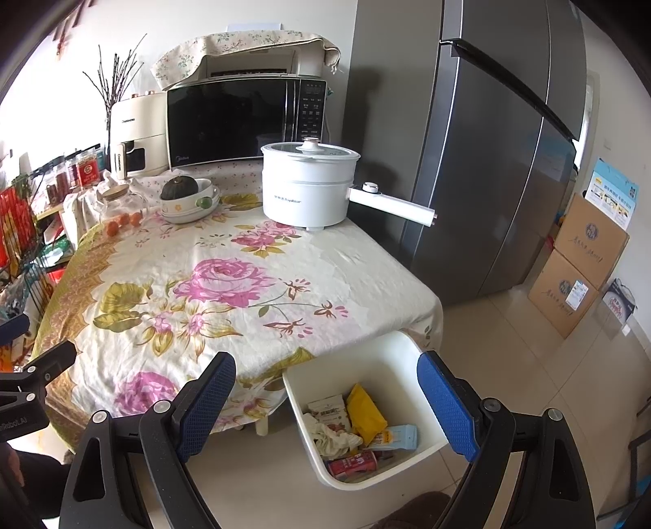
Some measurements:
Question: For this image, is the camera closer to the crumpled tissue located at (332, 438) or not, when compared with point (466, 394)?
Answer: No

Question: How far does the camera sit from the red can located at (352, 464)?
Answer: Approx. 36.7 cm

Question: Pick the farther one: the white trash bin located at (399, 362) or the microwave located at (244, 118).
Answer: The microwave

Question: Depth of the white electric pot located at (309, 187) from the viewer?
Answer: Approx. 49.5 cm

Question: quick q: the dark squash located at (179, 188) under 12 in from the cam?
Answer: No

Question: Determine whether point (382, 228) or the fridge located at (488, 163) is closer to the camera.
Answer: The fridge located at (488, 163)

